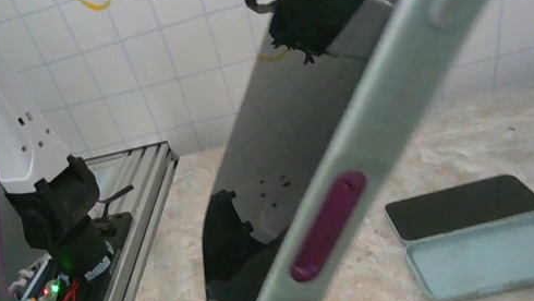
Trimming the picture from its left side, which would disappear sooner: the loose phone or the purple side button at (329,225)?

The purple side button

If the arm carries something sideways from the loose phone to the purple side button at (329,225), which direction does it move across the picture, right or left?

Left

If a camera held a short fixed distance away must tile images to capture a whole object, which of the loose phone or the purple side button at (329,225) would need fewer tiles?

The purple side button

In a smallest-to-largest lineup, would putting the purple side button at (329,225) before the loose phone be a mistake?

No

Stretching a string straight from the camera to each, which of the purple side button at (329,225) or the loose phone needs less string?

The purple side button

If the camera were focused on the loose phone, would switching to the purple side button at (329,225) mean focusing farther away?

No

